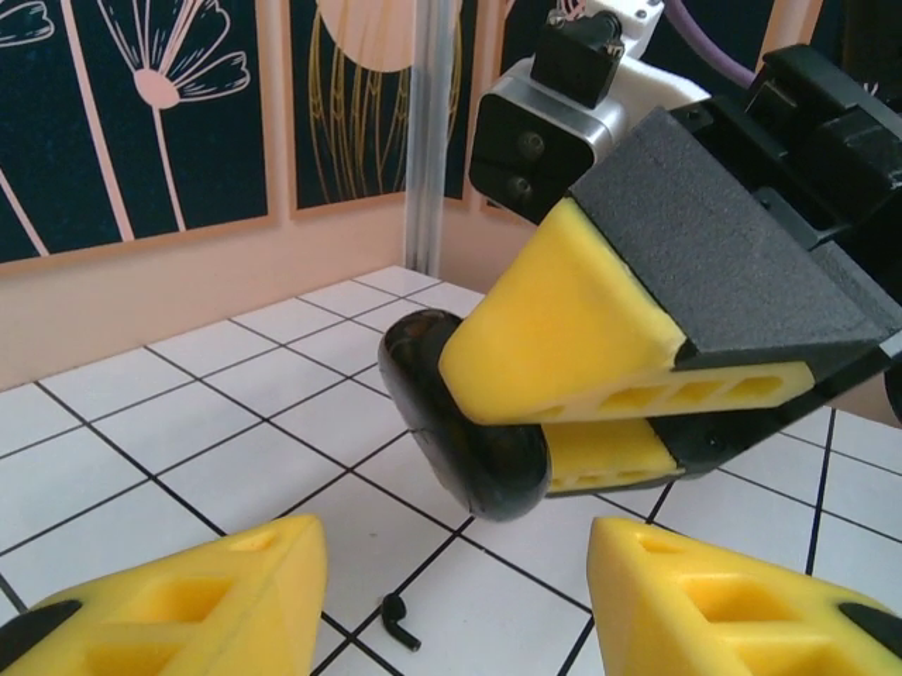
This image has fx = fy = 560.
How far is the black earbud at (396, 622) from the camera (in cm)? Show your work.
Actual span ~ 3.0 cm
Edge pixels: (386, 596), (407, 648)
Span in the image = sqrt((407 - 386)**2 + (648 - 596)**2) = 56 px
Depth = focal length * actual span / span in the image = 560 * 3.0 / 56 = 30.0 cm
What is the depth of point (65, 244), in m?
0.490
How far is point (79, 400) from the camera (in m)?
0.480
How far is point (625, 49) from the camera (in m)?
0.161
